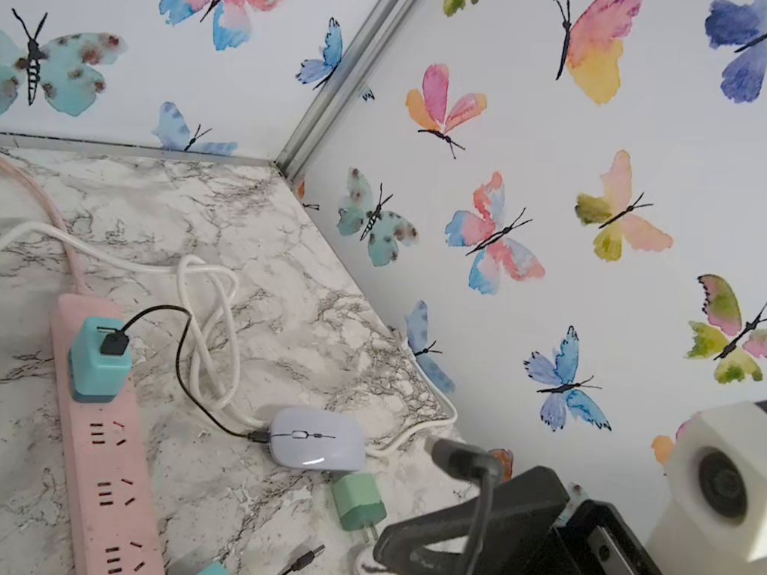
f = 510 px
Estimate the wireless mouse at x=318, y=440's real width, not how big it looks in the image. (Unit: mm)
60

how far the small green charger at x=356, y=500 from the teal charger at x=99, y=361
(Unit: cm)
25.3

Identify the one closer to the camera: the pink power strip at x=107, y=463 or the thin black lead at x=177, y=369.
pink power strip

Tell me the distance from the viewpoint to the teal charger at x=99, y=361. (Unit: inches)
13.1

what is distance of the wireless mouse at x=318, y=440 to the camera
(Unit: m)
0.497

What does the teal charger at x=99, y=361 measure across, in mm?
43

